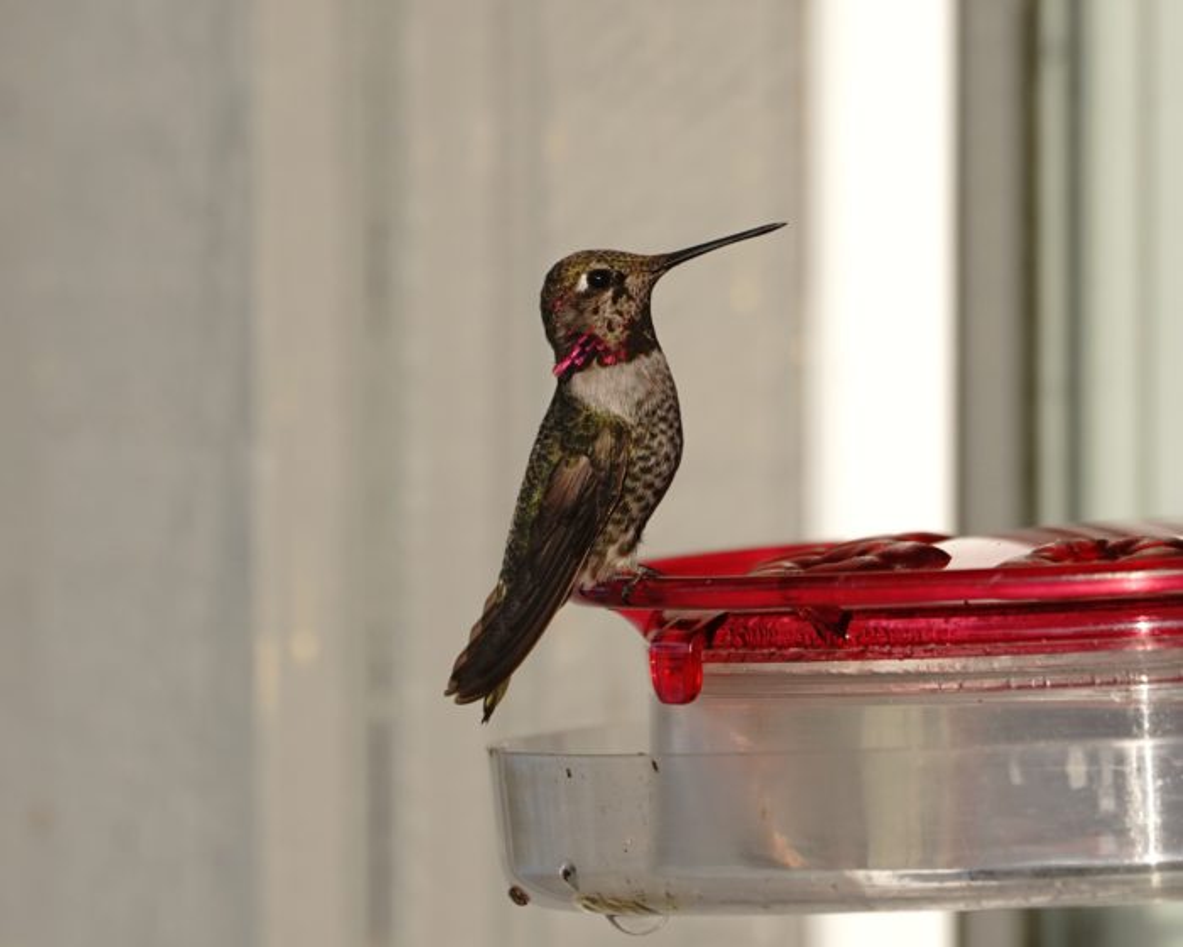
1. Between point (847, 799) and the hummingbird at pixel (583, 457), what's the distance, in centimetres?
approx. 6.1 centimetres
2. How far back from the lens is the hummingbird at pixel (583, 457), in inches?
approx. 15.9 inches
